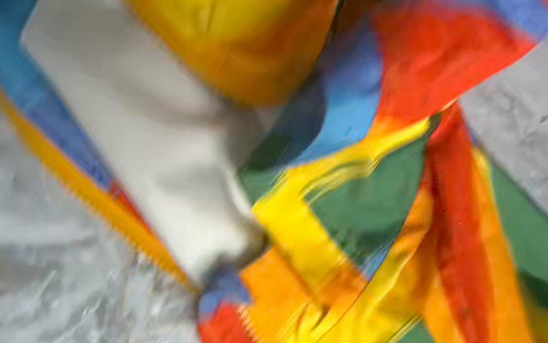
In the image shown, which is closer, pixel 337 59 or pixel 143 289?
pixel 337 59

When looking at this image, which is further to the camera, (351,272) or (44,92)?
(351,272)

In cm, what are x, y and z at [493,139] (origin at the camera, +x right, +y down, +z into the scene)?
(18.3, -2.5, 34.7)

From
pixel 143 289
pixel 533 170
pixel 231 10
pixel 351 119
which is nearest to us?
pixel 351 119

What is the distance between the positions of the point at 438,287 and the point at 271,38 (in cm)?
15.2

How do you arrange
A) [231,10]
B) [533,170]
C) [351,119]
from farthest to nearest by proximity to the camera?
1. [533,170]
2. [231,10]
3. [351,119]

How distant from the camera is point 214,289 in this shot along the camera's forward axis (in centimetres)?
22.1

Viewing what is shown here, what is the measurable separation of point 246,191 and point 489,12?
0.145 m

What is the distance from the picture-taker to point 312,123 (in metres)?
0.190

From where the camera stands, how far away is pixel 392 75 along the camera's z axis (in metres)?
0.189

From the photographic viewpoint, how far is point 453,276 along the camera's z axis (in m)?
0.233

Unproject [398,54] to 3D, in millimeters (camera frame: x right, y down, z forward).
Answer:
(55, -47, 191)

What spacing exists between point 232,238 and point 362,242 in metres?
0.076

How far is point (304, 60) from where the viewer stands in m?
0.214

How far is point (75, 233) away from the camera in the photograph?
224 millimetres

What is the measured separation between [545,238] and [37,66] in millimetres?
318

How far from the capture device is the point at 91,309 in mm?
223

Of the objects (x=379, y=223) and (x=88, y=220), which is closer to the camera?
(x=88, y=220)

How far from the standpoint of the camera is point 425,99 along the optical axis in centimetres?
19.7

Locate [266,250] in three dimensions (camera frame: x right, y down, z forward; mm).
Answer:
(-3, 39, 238)

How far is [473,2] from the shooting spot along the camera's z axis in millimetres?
204

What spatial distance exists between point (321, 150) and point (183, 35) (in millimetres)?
79
